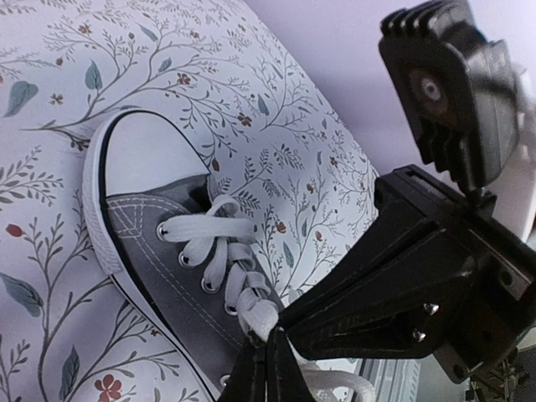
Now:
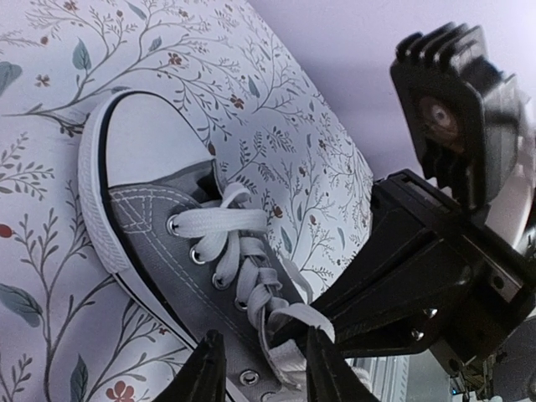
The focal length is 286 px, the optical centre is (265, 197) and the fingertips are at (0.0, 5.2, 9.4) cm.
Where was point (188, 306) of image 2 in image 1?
[173, 308]
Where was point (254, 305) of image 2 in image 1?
[241, 309]
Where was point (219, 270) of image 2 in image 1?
[206, 274]
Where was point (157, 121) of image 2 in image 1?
[154, 137]
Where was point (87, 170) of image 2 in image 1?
[89, 180]
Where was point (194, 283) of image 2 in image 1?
[181, 286]
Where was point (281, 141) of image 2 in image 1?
[289, 158]
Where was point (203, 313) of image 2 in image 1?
[189, 315]
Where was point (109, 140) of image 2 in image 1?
[108, 154]
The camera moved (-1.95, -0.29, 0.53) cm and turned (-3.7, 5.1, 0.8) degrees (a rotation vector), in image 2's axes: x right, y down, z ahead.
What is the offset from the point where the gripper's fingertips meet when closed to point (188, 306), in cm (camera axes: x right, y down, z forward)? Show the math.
Same point in image 1: (173, 308)
Lens distortion: too large to triangulate
Estimated depth ≈ 11.2 cm
Right of the camera ≈ -3.3 cm
Down from the camera ≈ 4.6 cm
From the fingertips = (right, down, depth) − fingertips = (-3.3, 4.6, 11.2) − (0.0, 5.2, 9.4) = (-3.3, -0.6, 1.8) cm
If I closed now, would that point be between the fingertips? no
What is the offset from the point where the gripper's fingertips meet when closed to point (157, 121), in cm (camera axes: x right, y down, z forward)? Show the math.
Same point in image 1: (154, 137)
Lens distortion: small
With the camera's turn undone = (154, 137) rotated by (3.7, -5.1, -0.8) degrees = (120, 116)
Shift in x = 120 − 157 = -37 px
Pixels from centre = 120 − 265 = -145 px
Depth = (focal length × move right − pixels from centre × move ahead) / shift = (286 × (-1.95) − (-145) × 0.53) / (-37) = (-557.7 − (-76.85)) / (-37) = -480.85 / (-37) = 13.0 cm
Right of the camera ≈ -5.3 cm
Down from the camera ≈ -3.7 cm
From the fingertips = (right, down, depth) − fingertips = (-5.3, -3.7, 13.0) − (0.0, 5.2, 9.4) = (-5.3, -8.9, 3.6) cm
If I closed now, would that point be between the fingertips? no
